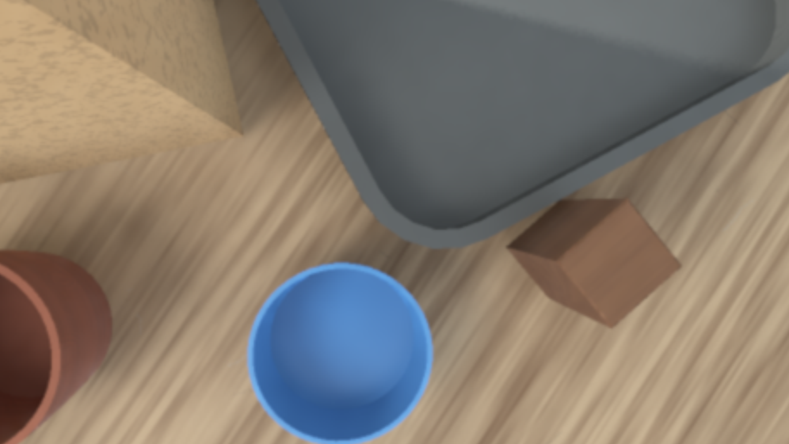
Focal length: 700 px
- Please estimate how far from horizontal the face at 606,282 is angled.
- 0 deg
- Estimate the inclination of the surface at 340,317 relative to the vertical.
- 90 deg
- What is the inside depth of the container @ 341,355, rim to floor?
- 30 millimetres
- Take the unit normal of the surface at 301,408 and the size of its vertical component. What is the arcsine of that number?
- 6 deg
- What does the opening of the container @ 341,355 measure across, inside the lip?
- 60 millimetres
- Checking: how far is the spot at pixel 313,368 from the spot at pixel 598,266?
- 120 millimetres
